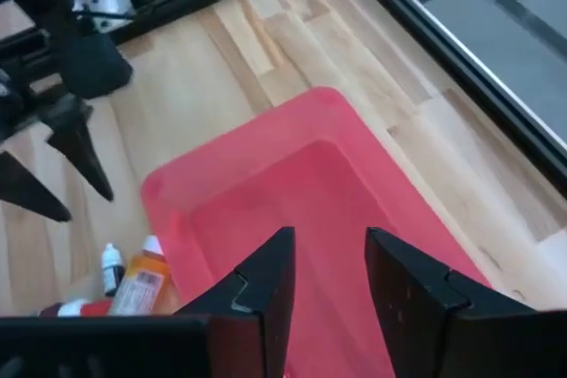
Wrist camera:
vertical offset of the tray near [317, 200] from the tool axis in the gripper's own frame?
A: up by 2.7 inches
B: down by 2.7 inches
B
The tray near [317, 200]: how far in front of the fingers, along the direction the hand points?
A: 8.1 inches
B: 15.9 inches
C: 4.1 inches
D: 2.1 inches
A
